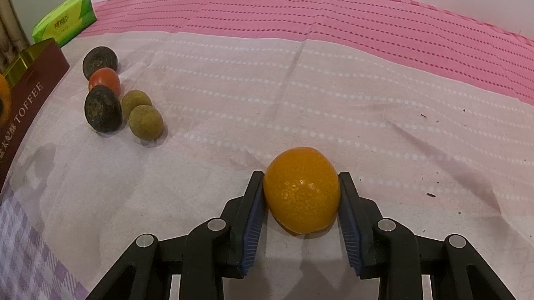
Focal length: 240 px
[request] In a horizontally flipped copy of this photo, which side would the tan round fruit near <145, 120> be on compared with the orange near <301, 186>, right or left?
[reply] Right
[request] Suppose a coordinate system puts the tan round fruit near <145, 120> at a lower x than the orange near <301, 186>. Toward which image side, left or right, does x increase?
[reply] Right
[request] Assuming they are the same real size, which would fill less of this camera's frame, the red tomato near <106, 76> or the orange near <301, 186>?
[reply] The red tomato
